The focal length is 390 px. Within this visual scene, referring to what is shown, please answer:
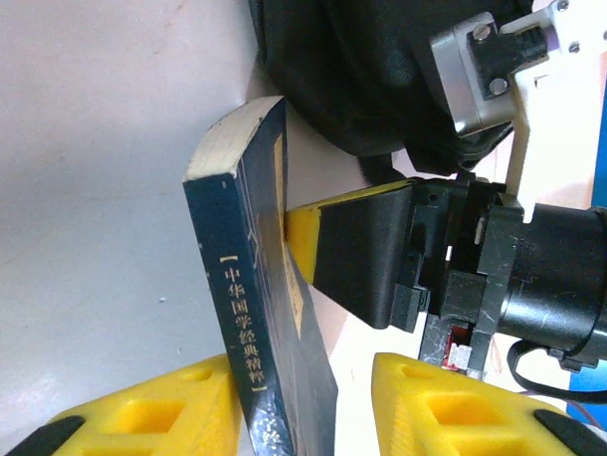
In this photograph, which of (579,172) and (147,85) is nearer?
(147,85)

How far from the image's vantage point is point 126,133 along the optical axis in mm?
136

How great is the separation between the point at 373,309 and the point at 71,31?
0.466 feet

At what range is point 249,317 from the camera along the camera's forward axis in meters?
0.07

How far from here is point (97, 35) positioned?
0.12 m

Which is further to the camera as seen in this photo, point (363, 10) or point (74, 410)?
point (363, 10)

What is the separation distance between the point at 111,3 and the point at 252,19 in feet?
0.19

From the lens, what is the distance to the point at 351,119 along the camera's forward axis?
0.20 m

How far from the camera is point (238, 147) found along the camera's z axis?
0.07m

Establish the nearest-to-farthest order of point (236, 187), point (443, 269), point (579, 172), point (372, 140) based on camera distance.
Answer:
point (236, 187)
point (443, 269)
point (372, 140)
point (579, 172)

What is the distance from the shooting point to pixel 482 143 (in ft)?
0.65

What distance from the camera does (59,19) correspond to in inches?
4.55

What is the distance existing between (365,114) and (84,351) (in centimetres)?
15.7

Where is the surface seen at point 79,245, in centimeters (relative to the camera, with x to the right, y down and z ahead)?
(-7.3, 0.6, 12.6)

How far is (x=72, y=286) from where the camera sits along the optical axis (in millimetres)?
126

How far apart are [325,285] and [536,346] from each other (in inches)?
3.35

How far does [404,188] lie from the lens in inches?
5.89

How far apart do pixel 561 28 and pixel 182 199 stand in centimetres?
14.5

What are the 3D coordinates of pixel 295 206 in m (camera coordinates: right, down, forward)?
(-0.005, -0.012, 0.213)

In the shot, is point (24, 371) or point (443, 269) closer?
point (24, 371)

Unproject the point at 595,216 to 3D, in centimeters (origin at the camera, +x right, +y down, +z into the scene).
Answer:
(11.2, -0.4, 15.0)

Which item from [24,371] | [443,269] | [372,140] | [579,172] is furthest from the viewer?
[579,172]

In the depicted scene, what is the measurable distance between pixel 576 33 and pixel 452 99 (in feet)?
0.13
